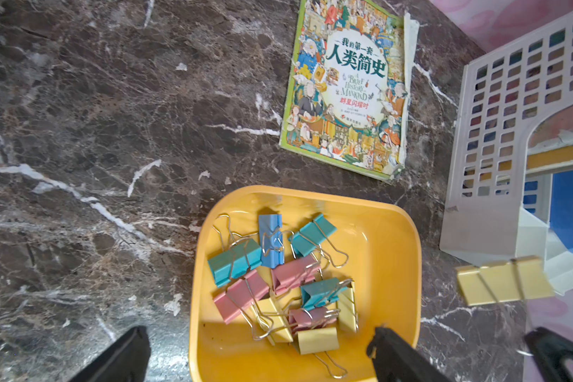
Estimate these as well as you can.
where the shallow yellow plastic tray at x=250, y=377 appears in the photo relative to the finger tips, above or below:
below
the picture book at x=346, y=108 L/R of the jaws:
right
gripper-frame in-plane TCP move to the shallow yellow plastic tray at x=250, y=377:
left: 1 centimetre, down: 13 centimetres
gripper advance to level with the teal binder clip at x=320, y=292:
13 centimetres
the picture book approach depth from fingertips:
26 centimetres
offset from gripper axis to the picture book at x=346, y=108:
right: 11 centimetres, up: 6 centimetres
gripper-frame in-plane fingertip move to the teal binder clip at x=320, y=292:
right: 7 centimetres, down: 11 centimetres
